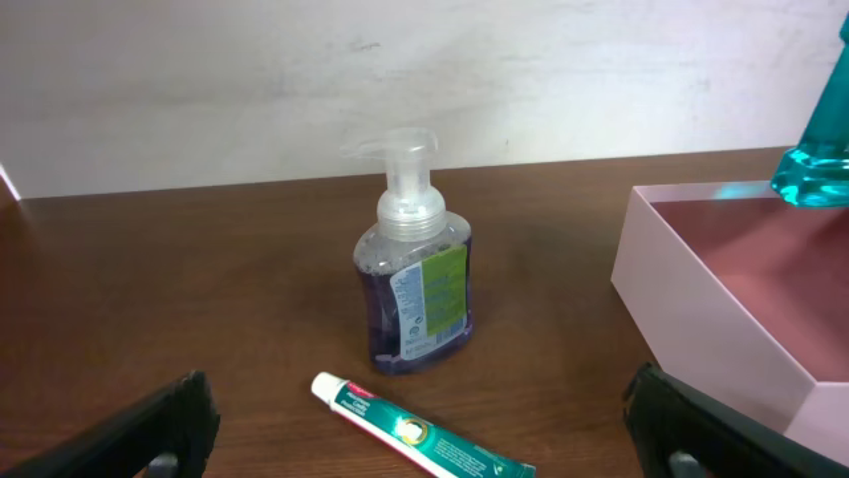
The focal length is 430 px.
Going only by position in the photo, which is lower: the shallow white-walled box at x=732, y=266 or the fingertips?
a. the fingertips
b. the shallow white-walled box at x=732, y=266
a
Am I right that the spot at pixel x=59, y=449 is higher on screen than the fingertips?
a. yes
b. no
b
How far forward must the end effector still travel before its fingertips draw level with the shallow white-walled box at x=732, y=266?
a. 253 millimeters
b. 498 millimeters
a
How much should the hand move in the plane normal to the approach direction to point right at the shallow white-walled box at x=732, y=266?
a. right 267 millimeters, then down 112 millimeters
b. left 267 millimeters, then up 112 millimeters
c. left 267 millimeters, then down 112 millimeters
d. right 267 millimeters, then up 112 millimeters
a
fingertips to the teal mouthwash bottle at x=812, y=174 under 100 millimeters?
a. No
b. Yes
a
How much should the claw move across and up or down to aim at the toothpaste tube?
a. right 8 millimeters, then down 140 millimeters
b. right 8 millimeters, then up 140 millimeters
a
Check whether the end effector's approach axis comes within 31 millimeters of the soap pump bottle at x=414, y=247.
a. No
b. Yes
a
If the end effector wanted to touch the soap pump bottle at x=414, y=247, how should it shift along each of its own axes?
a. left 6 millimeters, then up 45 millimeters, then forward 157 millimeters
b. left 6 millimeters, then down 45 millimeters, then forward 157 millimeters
b
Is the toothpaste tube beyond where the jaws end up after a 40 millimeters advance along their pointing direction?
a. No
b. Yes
b
